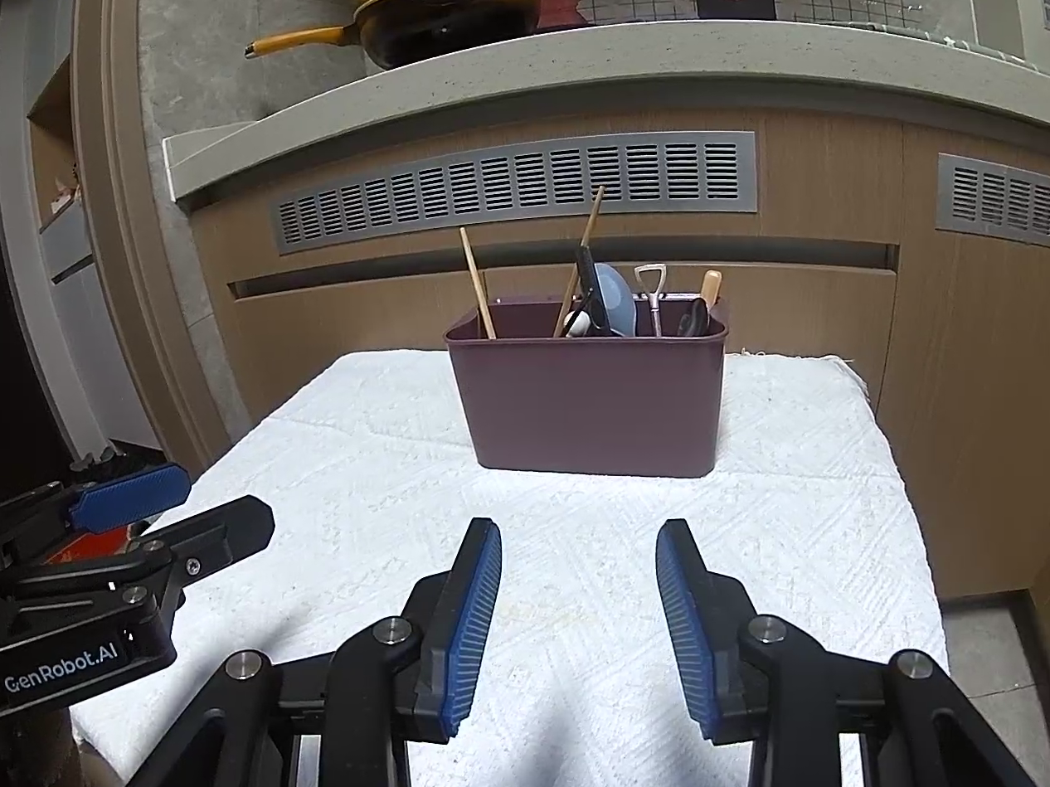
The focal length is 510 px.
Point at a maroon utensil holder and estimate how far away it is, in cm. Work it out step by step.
Pixel: (596, 405)
Opposite edges: (456, 382), (721, 391)
Apparent size = sqrt((721 - 456)^2 + (391 - 382)^2) = 265 px
Physical size ≈ 17.9 cm
Distance from the camera = focal length * physical size / apparent size = 510 * 17.9 / 265 = 34.4 cm
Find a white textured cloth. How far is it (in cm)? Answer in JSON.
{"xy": [578, 761], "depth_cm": 18.2}
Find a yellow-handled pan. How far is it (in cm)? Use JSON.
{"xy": [430, 12], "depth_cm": 54.3}
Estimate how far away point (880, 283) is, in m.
0.446
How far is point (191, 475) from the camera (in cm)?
69.7
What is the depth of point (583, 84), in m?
0.419
